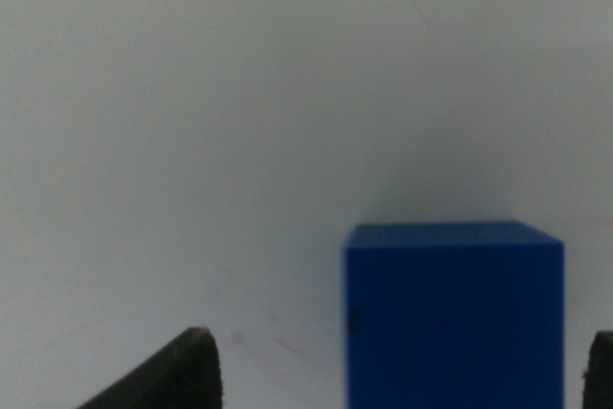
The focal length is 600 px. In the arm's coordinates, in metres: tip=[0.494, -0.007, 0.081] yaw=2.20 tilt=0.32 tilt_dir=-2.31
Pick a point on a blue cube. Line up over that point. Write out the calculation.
Blue cube: at (453, 332)
Where the gripper would land: (406, 345)
Offset right in the picture ~ 0.011 m
Offset up in the picture ~ 0.003 m
Picture right, in the arm's axes = (cos(yaw), sin(yaw)) = (cos(2.20), sin(2.20)) = (-0.589, 0.808)
Picture up, in the arm's axes = (-sin(yaw), cos(yaw)) = (-0.808, -0.589)
Move = offset right * picture right + offset up * picture up = 0.011 * (-0.589, 0.808) + 0.003 * (-0.808, -0.589) = (-0.009, 0.007) m
Target = tip + move = (0.494, -0.007) + (-0.009, 0.007) = (0.485, 0.000) m
Distance to move = sqrt((-0.009)**2 + 0.007**2) = 0.011 m
Lined up before moving (within 0.02 m)? 0.011 < 0.02, so yes
